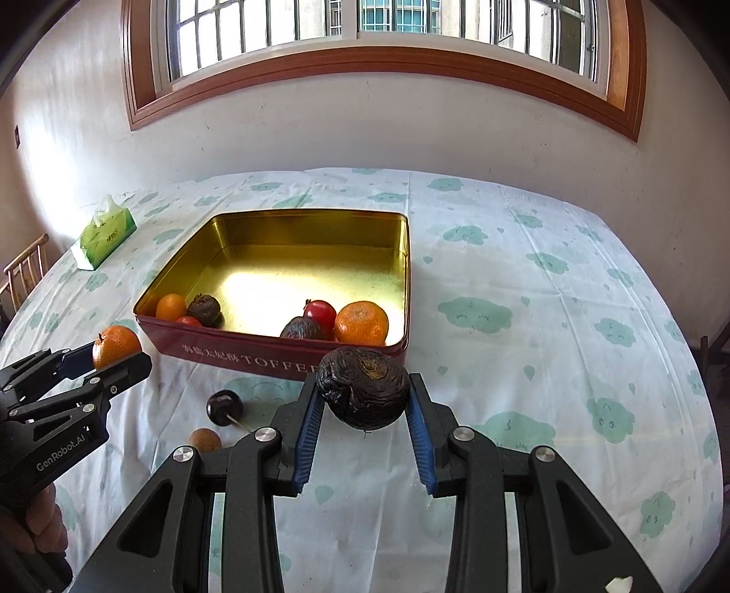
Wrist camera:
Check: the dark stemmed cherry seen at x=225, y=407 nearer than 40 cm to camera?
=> yes
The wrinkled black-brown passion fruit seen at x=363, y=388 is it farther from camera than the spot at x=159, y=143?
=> no
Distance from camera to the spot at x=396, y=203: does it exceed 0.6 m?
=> no
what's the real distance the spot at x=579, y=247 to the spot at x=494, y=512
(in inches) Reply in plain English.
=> The distance separating the spot at x=579, y=247 and the spot at x=494, y=512 is roughly 18.0 in.
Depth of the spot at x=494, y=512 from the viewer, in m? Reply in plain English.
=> Looking through the camera, the spot at x=494, y=512 is about 0.045 m away.
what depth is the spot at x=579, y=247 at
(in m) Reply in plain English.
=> The camera sees the spot at x=579, y=247 at a depth of 0.343 m.
